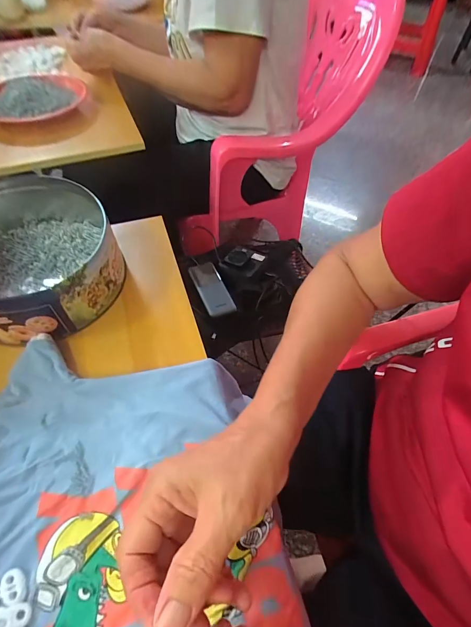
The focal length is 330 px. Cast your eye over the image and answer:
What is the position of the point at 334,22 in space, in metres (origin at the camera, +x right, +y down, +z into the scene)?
(0.218, -0.636, 0.785)

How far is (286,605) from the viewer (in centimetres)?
21.3

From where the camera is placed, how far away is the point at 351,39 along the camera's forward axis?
723mm

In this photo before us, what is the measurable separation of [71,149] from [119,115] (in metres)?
0.123

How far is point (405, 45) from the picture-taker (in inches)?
74.84

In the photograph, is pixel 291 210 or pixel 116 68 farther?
pixel 291 210

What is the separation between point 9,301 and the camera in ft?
0.954

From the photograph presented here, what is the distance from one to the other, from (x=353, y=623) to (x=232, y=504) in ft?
1.122

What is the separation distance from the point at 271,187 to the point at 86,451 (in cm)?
73.6

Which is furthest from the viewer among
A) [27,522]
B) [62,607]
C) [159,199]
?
[159,199]

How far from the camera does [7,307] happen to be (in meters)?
0.293

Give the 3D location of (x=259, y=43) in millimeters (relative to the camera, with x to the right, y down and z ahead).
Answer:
(45, -490, 647)

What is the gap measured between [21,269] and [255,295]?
37.3 centimetres

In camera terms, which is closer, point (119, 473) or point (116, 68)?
point (119, 473)

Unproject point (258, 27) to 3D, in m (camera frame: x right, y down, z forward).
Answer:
(0.037, -0.463, 0.579)

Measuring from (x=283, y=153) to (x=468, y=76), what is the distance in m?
2.268

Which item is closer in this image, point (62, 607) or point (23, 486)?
point (62, 607)

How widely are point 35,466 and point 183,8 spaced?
2.796ft

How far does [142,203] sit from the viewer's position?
86.1 cm

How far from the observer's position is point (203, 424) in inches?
11.37

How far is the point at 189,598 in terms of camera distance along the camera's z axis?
148 mm

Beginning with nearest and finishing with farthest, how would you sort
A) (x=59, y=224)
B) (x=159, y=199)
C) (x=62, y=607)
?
(x=62, y=607) < (x=59, y=224) < (x=159, y=199)

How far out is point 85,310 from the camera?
34.3cm
